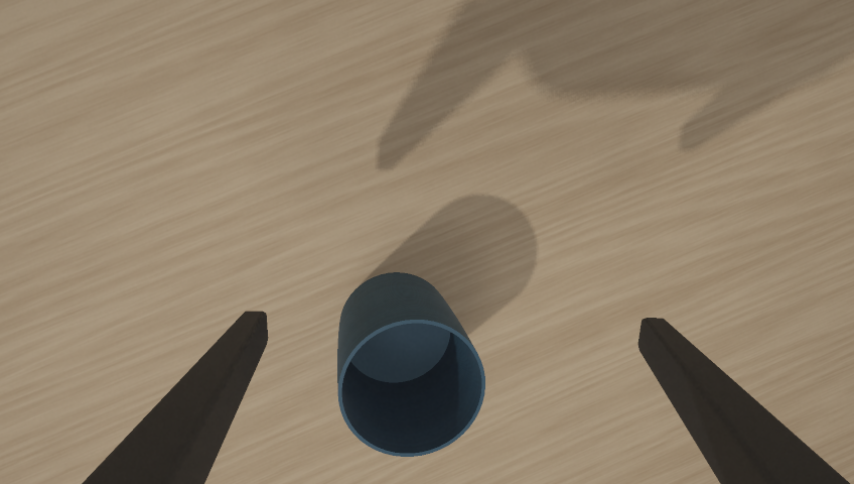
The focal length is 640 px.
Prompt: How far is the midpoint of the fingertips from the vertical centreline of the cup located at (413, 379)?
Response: 2.9cm

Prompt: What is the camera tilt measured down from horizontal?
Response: 74 degrees

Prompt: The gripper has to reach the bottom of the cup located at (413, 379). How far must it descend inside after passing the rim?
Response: 4.9cm

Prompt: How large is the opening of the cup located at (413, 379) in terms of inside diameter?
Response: 4.3cm

